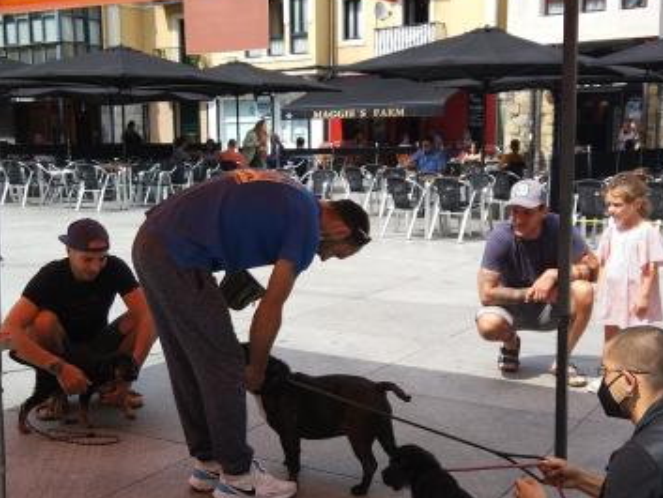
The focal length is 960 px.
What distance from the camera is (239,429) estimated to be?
373 centimetres

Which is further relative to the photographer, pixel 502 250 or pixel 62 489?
pixel 502 250

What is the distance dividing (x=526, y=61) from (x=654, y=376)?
1029 cm

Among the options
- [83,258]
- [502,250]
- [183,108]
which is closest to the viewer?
[83,258]

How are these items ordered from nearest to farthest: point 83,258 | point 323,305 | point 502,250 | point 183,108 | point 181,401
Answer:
point 181,401 < point 83,258 < point 502,250 < point 323,305 < point 183,108

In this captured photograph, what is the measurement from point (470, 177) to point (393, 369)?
7547mm

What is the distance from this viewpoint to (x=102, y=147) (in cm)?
2869

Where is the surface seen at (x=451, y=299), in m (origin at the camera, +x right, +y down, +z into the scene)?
(1.05, 0.45, 8.44)

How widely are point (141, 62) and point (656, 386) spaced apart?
14.5 m

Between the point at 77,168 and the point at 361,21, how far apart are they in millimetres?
18797

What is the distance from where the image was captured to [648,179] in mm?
11641

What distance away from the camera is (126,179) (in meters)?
18.8

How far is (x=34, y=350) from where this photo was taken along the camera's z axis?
14.7 feet

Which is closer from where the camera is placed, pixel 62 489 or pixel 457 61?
pixel 62 489

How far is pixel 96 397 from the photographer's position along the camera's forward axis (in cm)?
521

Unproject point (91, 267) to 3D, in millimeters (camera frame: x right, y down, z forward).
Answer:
(-1185, 94, 4724)

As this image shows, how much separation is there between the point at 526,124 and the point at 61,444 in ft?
89.1

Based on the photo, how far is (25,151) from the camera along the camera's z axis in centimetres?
2872

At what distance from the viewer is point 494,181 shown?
1336 centimetres

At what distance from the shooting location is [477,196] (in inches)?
540

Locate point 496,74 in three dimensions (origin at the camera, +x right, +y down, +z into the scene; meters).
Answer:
(2.29, -2.41, 13.57)

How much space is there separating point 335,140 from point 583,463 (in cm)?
3200

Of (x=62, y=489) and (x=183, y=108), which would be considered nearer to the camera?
(x=62, y=489)
